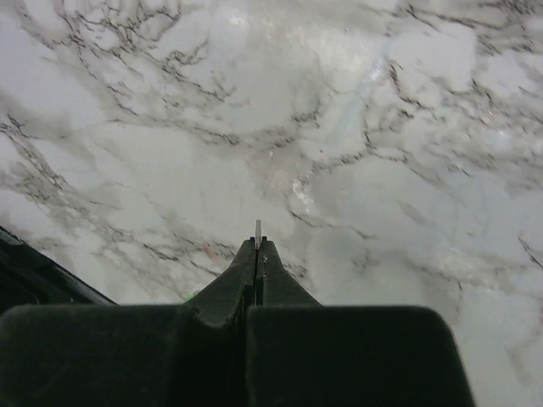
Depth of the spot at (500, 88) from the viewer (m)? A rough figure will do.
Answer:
0.16 meters
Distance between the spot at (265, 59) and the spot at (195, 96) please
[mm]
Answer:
51 millimeters
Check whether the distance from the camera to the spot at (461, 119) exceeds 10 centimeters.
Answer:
yes
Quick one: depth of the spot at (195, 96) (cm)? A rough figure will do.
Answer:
21 centimeters
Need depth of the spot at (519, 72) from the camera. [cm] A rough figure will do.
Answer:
16 centimeters
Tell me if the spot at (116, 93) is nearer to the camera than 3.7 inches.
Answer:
no
